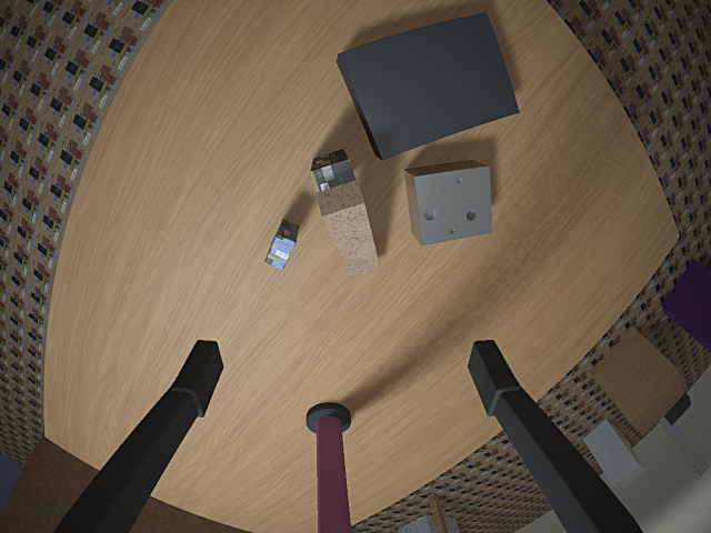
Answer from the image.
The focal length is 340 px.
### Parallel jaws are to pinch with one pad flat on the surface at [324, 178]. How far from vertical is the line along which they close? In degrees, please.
0 deg

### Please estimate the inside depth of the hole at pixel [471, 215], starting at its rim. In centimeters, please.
1.2cm

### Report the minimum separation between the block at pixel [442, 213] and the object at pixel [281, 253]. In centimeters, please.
15.4cm

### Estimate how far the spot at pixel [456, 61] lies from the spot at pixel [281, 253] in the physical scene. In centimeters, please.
31.3cm

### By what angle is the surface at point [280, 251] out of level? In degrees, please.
0 deg

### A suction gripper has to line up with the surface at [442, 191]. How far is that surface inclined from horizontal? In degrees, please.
0 deg

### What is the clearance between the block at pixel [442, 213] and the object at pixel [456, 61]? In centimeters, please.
3.3cm

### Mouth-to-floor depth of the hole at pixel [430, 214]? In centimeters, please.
0.7cm

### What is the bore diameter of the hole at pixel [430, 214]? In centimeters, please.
1.6cm

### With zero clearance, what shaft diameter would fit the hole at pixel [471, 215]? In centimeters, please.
1.4cm

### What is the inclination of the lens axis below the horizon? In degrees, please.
64 deg

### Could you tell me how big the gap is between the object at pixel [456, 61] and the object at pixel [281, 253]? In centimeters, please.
14.1cm

